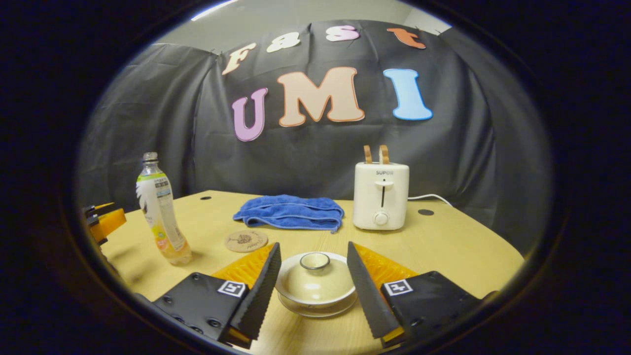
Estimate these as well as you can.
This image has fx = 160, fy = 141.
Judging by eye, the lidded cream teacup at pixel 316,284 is 0.121 m from the camera.
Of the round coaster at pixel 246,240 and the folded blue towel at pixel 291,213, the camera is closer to the round coaster.
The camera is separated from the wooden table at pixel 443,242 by 0.238 m.
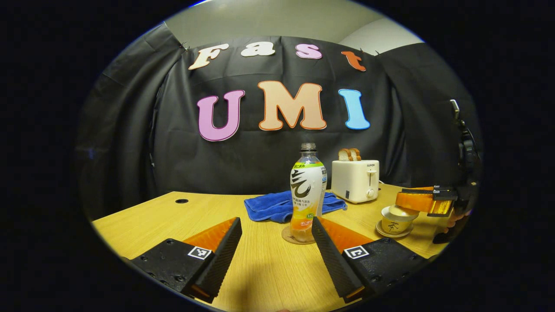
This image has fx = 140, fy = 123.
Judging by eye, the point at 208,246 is 0.077 m from the camera.
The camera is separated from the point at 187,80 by 0.587 m.
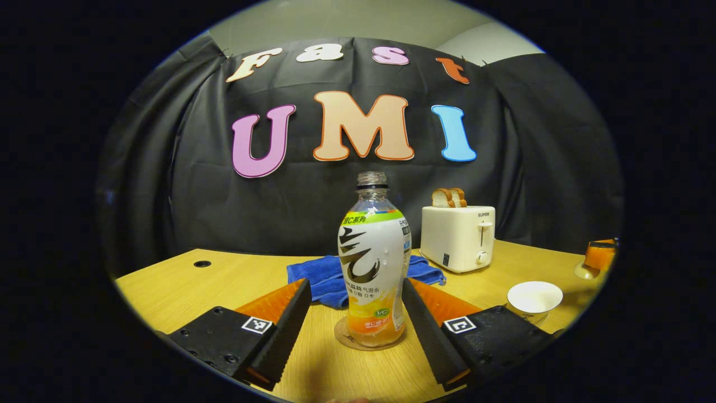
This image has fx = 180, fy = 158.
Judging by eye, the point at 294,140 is 0.531 m from the camera.
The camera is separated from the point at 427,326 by 0.076 m.
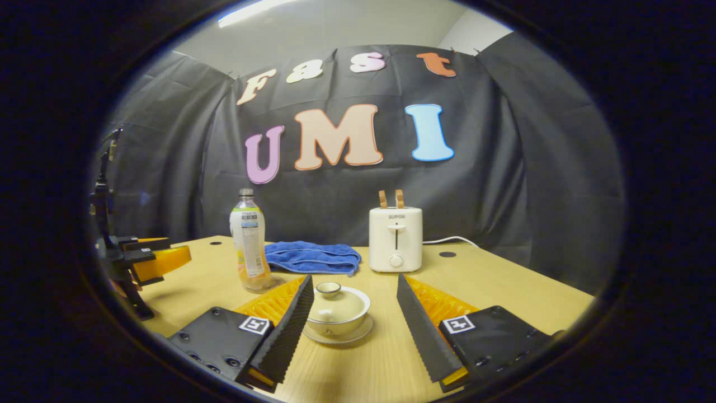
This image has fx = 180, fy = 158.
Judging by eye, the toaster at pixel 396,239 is 0.402 m from the camera.
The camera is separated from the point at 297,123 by 0.814 m.
